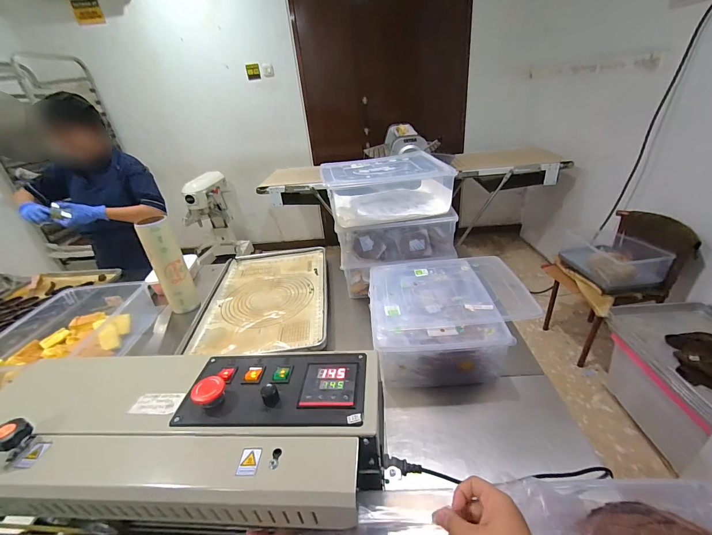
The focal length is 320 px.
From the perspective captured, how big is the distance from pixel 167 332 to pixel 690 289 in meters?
2.06

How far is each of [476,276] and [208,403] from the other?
680 mm

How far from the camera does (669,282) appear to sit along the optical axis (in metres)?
1.38

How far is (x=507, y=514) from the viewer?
0.990 feet

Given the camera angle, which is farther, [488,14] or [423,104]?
[423,104]

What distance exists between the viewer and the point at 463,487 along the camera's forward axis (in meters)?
0.34

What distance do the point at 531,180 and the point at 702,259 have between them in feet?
3.15

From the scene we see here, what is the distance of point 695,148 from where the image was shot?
4.214ft

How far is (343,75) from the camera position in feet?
7.86

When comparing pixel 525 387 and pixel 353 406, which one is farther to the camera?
pixel 525 387

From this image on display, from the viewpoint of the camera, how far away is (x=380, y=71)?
2340 millimetres

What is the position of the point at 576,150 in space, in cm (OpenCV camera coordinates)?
(132.2, -70.2, 192.7)

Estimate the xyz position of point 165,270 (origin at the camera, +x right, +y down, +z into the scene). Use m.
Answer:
(-0.580, 0.010, 0.978)

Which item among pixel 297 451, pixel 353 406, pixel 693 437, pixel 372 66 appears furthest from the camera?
pixel 372 66

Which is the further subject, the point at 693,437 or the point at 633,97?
the point at 633,97

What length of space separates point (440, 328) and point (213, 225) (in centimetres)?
244.8

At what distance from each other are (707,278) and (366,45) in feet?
7.51

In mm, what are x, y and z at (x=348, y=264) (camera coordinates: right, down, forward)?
(-22, -10, 1002)

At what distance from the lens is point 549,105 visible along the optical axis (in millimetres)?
1987

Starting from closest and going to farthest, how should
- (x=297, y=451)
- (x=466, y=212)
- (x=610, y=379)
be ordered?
(x=297, y=451)
(x=610, y=379)
(x=466, y=212)

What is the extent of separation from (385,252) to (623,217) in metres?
1.35

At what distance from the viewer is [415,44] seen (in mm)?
2224

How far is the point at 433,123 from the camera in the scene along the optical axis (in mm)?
2526
